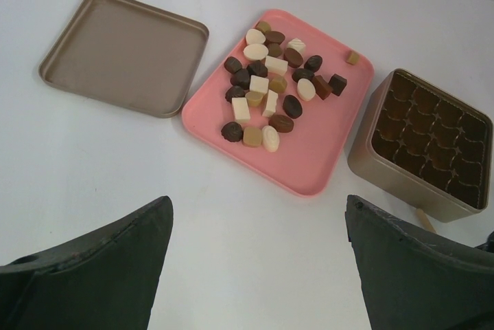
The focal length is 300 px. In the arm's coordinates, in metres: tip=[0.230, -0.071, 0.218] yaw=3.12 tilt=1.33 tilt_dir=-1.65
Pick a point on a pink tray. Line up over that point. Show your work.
Pink tray: pixel (299, 166)
Where the gripper would land: (218, 259)
Gap right in the picture ≈ 0.106 m
Gap up in the picture ≈ 0.128 m
Picture right, in the arm's axes = (cos(yaw), sin(yaw)) = (cos(3.12), sin(3.12)) = (-1.000, 0.022)
Picture up, in the arm's axes = (-sin(yaw), cos(yaw)) = (-0.022, -1.000)
Move = gap right · picture right + gap up · picture up = 0.106 · (-1.000, 0.022) + 0.128 · (-0.022, -1.000) = (-0.109, -0.126) m
Goal = tip + move = (0.230, -0.071) + (-0.109, -0.126) = (0.121, -0.197) m
Length of the move = √((-0.109)² + (-0.126)²) = 0.167 m
Lined up before moving (within 0.02 m)? 0.167 ≥ 0.02, so no
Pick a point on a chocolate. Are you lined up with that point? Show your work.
Chocolate: pixel (291, 103)
Where the gripper would land: (218, 259)
Gap right in the picture ≈ 0.092 m
Gap up in the picture ≈ 0.220 m
Picture right, in the arm's axes = (cos(yaw), sin(yaw)) = (cos(3.12), sin(3.12)) = (-1.000, 0.022)
Picture up, in the arm's axes = (-sin(yaw), cos(yaw)) = (-0.022, -1.000)
Move = gap right · picture right + gap up · picture up = 0.092 · (-1.000, 0.022) + 0.220 · (-0.022, -1.000) = (-0.097, -0.218) m
Goal = tip + move = (0.230, -0.071) + (-0.097, -0.218) = (0.133, -0.289) m
Length of the move = √((-0.097)² + (-0.218)²) = 0.239 m
Lined up (within 0.02 m)? 0.239 ≥ 0.02, so no
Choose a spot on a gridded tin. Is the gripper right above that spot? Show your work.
Gridded tin: pixel (420, 154)
Where the gripper would land: (218, 259)
Gap right in the picture ≈ 0.278 m
Gap up in the picture ≈ 0.147 m
Picture right, in the arm's axes = (cos(yaw), sin(yaw)) = (cos(3.12), sin(3.12)) = (-1.000, 0.022)
Picture up, in the arm's axes = (-sin(yaw), cos(yaw)) = (-0.022, -1.000)
Move = gap right · picture right + gap up · picture up = 0.278 · (-1.000, 0.022) + 0.147 · (-0.022, -1.000) = (-0.281, -0.141) m
Goal = tip + move = (0.230, -0.071) + (-0.281, -0.141) = (-0.051, -0.212) m
Length of the move = √((-0.281)² + (-0.141)²) = 0.314 m
Lined up (within 0.02 m)? 0.314 ≥ 0.02, so no
